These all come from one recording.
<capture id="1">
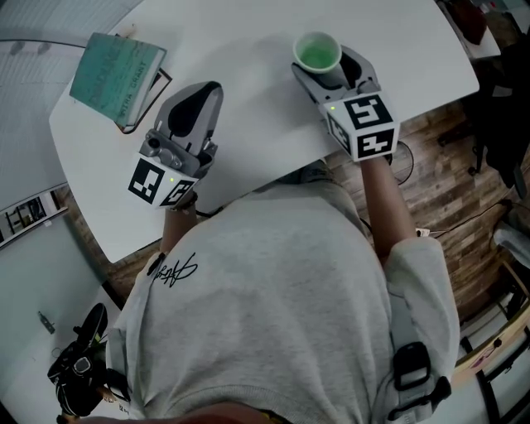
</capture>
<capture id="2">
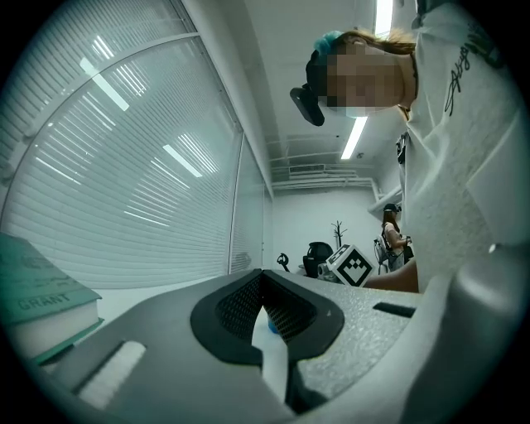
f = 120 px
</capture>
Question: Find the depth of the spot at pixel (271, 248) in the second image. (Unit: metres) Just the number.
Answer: 2.73

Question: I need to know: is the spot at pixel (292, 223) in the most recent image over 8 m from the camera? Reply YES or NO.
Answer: NO.

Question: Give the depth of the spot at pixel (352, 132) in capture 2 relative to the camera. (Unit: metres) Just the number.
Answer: 1.66

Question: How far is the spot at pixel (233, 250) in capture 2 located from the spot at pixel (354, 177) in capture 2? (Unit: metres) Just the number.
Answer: 3.48

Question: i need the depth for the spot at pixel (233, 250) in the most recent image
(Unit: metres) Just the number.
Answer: 1.00

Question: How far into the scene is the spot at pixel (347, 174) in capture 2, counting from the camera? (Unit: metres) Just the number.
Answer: 2.92

